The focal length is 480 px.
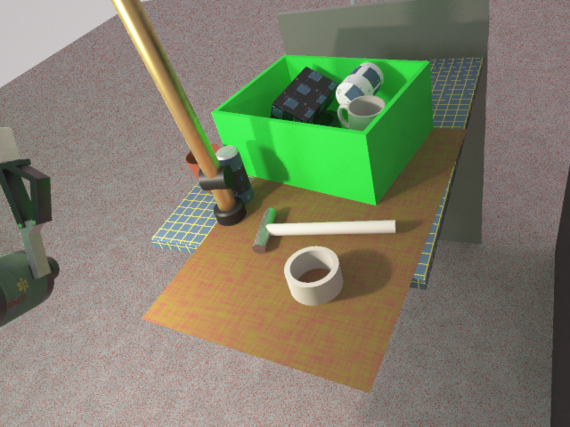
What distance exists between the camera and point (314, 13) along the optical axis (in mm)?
1465

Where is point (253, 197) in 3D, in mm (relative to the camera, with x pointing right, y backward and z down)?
(-72, -1088, -36)

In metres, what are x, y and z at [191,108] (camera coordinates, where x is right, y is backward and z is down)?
(-0.169, -0.864, -0.190)

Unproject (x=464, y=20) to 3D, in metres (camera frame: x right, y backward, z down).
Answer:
(0.494, -1.309, -0.533)

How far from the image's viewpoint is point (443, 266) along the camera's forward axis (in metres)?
1.781

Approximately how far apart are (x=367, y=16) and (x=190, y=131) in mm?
800

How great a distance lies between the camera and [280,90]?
4.137 ft

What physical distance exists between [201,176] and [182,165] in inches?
74.81

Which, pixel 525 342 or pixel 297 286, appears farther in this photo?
pixel 525 342

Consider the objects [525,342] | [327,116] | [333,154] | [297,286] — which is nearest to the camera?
[297,286]

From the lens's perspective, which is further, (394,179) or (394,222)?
(394,179)

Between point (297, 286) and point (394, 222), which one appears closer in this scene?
point (297, 286)

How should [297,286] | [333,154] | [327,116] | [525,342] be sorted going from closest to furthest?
[297,286]
[333,154]
[327,116]
[525,342]

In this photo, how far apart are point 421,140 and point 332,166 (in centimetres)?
25.8

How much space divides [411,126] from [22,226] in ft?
2.625

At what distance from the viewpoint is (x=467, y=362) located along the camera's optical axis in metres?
1.474

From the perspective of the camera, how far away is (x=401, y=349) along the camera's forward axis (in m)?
1.562

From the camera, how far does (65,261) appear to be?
2.357 meters

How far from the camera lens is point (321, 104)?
1138mm

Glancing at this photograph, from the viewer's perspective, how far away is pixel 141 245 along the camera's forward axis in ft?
7.583

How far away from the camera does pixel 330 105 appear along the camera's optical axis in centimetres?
126.5

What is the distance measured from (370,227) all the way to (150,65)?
1.589ft

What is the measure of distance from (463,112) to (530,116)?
1.452 metres
